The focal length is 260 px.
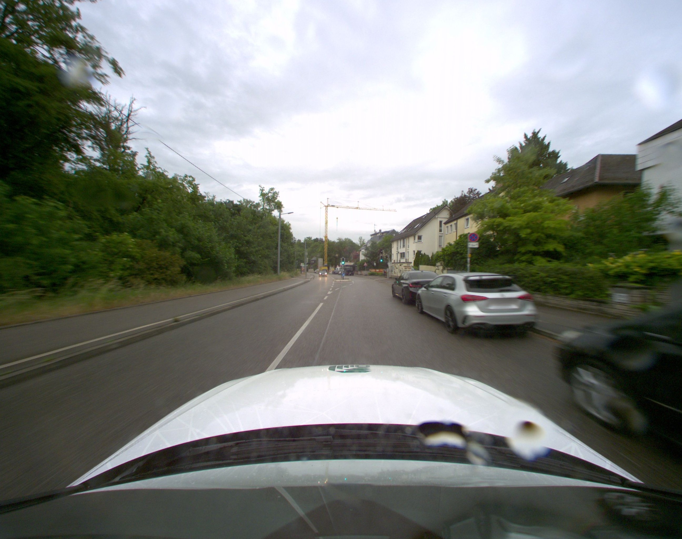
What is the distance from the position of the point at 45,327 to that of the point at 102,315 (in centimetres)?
155

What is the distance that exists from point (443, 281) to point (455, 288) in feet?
2.98

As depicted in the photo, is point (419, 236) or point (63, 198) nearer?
point (63, 198)

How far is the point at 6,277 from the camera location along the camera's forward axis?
7225mm

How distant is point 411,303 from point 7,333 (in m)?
11.4

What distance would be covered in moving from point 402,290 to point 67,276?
39.9 ft

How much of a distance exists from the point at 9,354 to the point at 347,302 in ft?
30.9

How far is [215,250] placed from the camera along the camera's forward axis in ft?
57.0

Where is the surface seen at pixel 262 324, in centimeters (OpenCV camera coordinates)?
(-236, 157, 719)

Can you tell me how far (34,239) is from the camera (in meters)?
7.70

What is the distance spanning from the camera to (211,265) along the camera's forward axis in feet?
58.7

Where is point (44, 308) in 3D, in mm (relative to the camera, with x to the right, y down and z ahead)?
(-8053, 1057, 6817)

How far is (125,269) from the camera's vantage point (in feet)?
40.2

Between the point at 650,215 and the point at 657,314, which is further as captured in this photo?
the point at 650,215

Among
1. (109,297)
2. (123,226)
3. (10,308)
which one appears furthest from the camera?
(123,226)

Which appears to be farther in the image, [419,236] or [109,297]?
[419,236]

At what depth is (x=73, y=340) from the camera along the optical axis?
512cm

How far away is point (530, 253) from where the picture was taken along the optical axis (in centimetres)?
1383

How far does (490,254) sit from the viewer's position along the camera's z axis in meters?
15.3

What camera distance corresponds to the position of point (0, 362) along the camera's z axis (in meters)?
3.93

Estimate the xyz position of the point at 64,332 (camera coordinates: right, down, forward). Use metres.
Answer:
(-6.21, 1.40, 5.64)

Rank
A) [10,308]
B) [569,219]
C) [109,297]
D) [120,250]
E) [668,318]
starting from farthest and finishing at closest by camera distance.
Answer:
[120,250]
[569,219]
[109,297]
[10,308]
[668,318]

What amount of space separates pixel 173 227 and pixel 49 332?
39.4 feet
